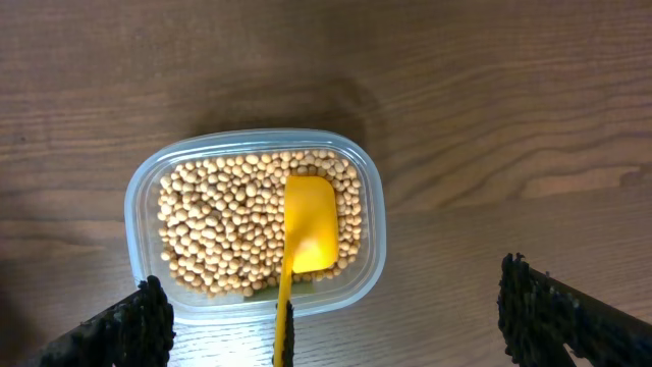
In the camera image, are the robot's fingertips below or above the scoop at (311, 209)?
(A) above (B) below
B
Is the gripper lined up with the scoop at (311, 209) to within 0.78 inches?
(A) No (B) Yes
A
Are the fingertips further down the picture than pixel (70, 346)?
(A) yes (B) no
B
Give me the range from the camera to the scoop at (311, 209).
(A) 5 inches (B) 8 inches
B
